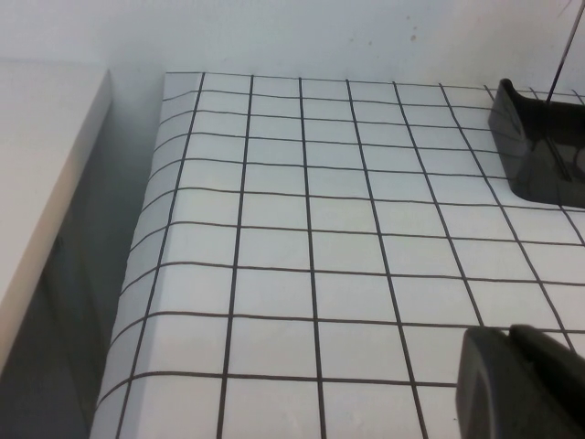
point (278, 221) depth value (millimeters): 461
distance from camera to point (103, 401) (millimeters): 340
more distant of point (163, 165) / point (502, 40): point (502, 40)
depth at point (504, 21) (millimeters): 609
